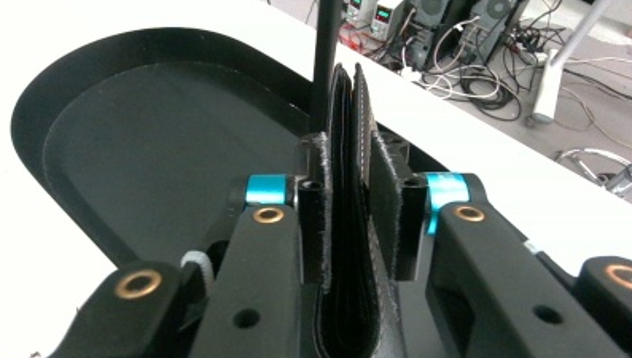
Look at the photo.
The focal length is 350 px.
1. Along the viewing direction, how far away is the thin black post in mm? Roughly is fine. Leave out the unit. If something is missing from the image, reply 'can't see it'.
184
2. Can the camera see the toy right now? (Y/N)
N
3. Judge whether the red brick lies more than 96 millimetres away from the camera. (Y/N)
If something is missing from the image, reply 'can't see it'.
can't see it
